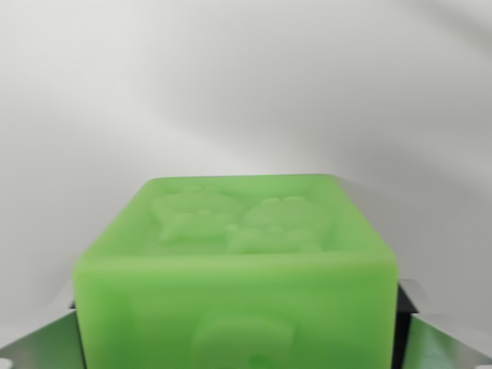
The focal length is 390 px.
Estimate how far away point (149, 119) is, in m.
0.105
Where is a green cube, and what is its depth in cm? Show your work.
Position in the image: (251, 272)
Endpoints: (74, 272), (397, 272)
Span in the image = 397 − 74 = 323 px
Physical span ≈ 5.7 cm
Distance = focal length × physical span ÷ span in the image = 390 × 5.7 ÷ 323 = 6.9 cm
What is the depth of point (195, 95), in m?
0.103
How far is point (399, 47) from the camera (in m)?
0.100
